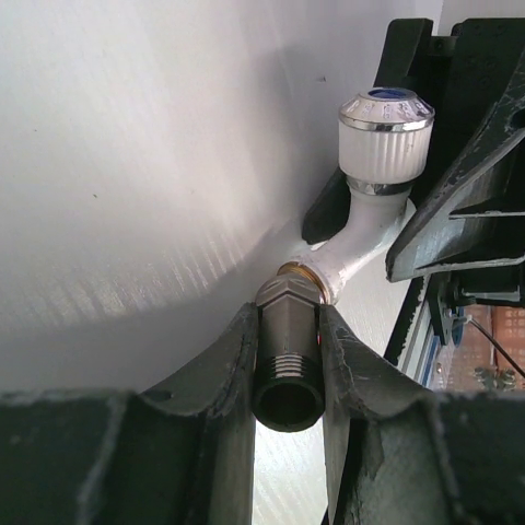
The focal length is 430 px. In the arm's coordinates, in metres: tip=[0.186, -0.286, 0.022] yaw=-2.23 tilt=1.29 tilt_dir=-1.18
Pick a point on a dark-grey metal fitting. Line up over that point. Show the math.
Dark-grey metal fitting: pixel (289, 385)
Going straight down, the gripper lands at: (290, 316)
Offset right in the image ≈ -0.024 m
Offset up in the image ≈ -0.018 m
Image right, in the arm's axes = (cos(yaw), sin(yaw)) = (cos(-2.23), sin(-2.23)) = (-0.612, -0.790)
Image up, in the arm's axes = (-sin(yaw), cos(yaw)) = (0.790, -0.612)
Move = offset right × image right + offset up × image up = -0.024 × (-0.612, -0.790) + (-0.018) × (0.790, -0.612) = (0.000, 0.030) m
New position = tip + move = (0.186, -0.286) + (0.000, 0.030) = (0.186, -0.256) m
Length of the move = √(0.000² + 0.030²) = 0.030 m
Lined up before moving (within 0.02 m)? 0.030 ≥ 0.02, so no
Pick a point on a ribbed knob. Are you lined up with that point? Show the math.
Ribbed knob: pixel (386, 123)
Going straight down, the gripper lands at: (290, 316)
Offset right in the image ≈ 0.017 m
Offset up in the image ≈ 0.070 m
Image right, in the arm's axes = (cos(yaw), sin(yaw)) = (cos(-2.23), sin(-2.23)) = (-0.612, -0.790)
Image up, in the arm's axes = (-sin(yaw), cos(yaw)) = (0.790, -0.612)
Move = offset right × image right + offset up × image up = 0.017 × (-0.612, -0.790) + 0.070 × (0.790, -0.612) = (0.045, -0.056) m
New position = tip + move = (0.186, -0.286) + (0.045, -0.056) = (0.231, -0.342) m
Length of the move = √(0.045² + (-0.056)²) = 0.072 m
Lined up (within 0.02 m)? 0.072 ≥ 0.02, so no
